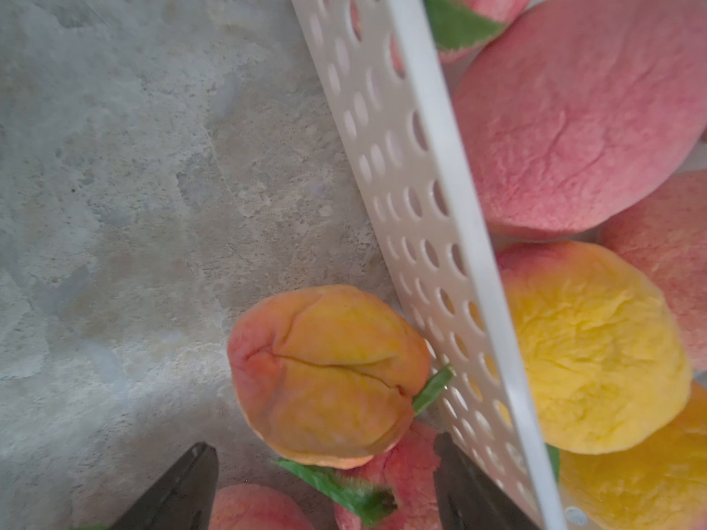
**Question:** What distance lies between the orange-yellow peach seen at (329, 359) and the tips of the gripper? I need it in centimetres.
**Answer:** 3 centimetres

**Question:** left/right + up/down from the tool axis to the orange peach seen at (253, 512)
I need it in centimetres.
**Answer:** left: 3 centimetres / down: 4 centimetres

